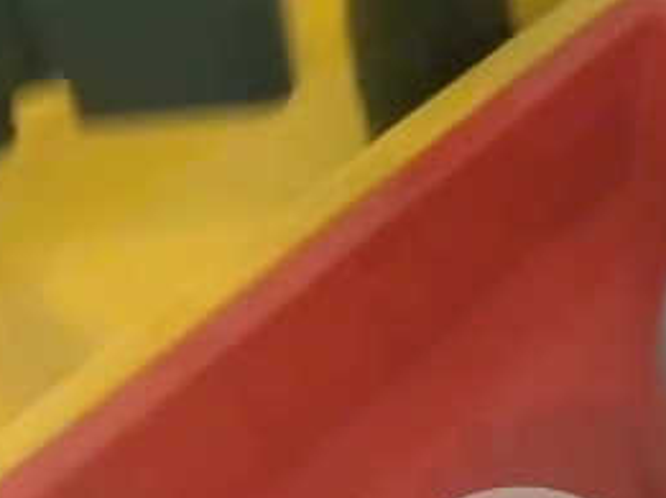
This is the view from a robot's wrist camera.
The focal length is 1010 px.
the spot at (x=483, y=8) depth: 0.29 meters.
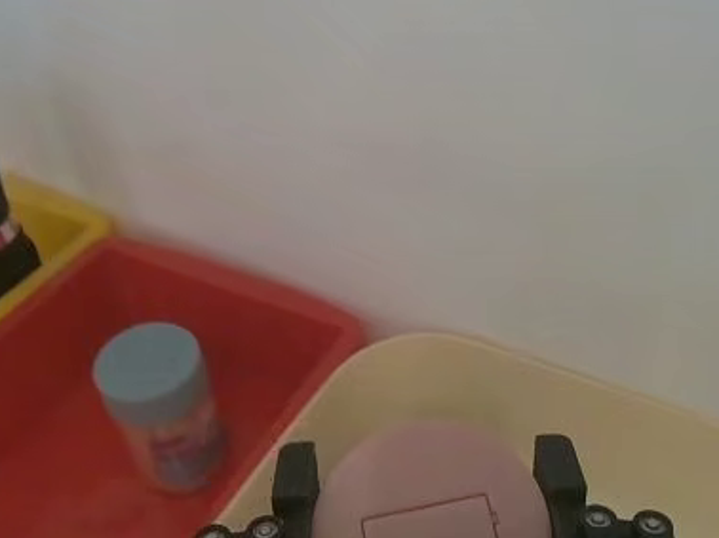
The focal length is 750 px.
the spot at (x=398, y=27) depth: 0.30 meters.
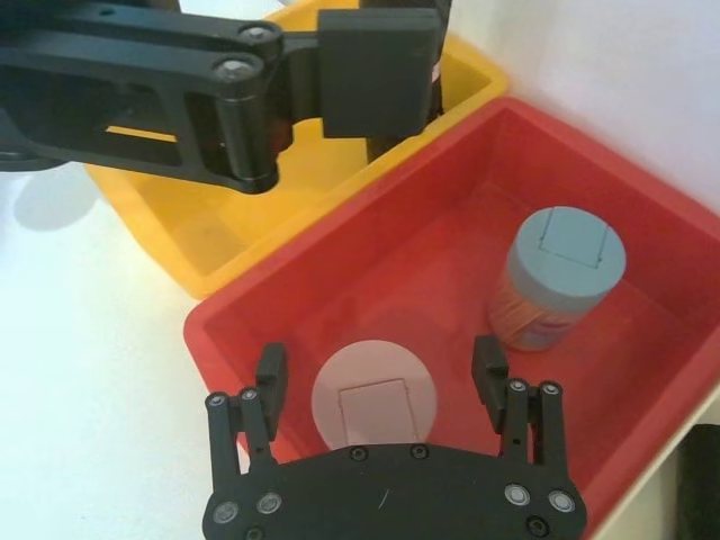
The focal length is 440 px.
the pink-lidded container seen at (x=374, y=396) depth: 0.18 meters.
